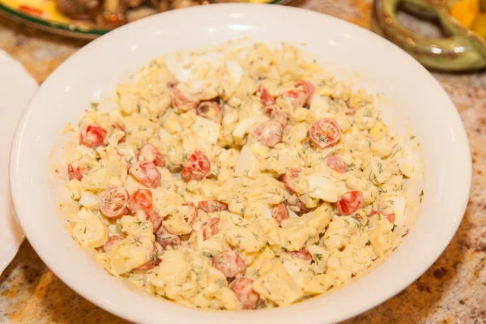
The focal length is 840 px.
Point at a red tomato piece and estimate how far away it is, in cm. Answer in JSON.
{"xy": [325, 133], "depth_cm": 57.4}
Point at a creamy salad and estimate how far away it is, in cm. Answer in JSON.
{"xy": [238, 180], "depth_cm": 56.1}
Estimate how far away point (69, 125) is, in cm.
58.0
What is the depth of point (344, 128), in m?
0.58
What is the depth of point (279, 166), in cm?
55.8
